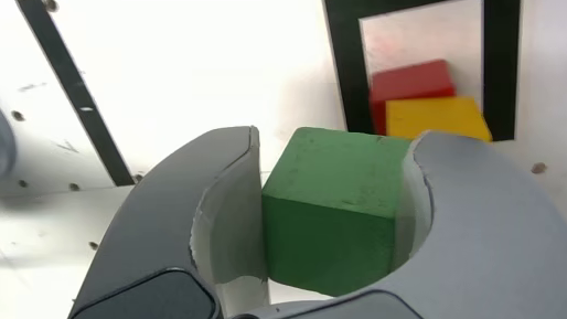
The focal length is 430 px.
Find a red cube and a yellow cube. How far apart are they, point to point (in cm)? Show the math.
Red cube: at (428, 80), depth: about 22.2 cm
Yellow cube: at (450, 115), depth: about 19.6 cm
Difference in the image plane: about 2.2 cm
Depth difference = 22.2 - 19.6 = 2.6 cm
Total distance = sqrt(difference in the image plane^2 + depth difference^2) = sqrt(2.2^2 + 2.6^2) = 3.4 cm
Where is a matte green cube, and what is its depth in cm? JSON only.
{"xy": [308, 232], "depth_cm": 11.6}
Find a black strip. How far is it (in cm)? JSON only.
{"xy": [40, 22], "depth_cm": 27.9}
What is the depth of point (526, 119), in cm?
24.8
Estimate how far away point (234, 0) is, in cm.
24.5
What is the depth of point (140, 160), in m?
0.327
